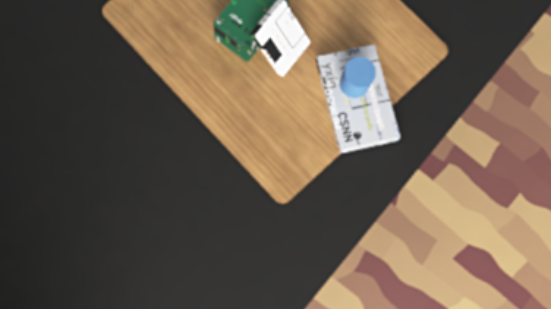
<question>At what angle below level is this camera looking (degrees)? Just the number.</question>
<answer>79</answer>
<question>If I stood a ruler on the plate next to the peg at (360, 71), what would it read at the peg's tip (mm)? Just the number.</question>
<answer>44</answer>
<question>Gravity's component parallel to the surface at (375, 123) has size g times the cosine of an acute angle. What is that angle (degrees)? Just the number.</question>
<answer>90</answer>
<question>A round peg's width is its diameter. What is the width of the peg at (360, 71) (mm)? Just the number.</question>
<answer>33</answer>
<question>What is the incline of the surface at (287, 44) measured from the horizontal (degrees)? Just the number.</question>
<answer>55</answer>
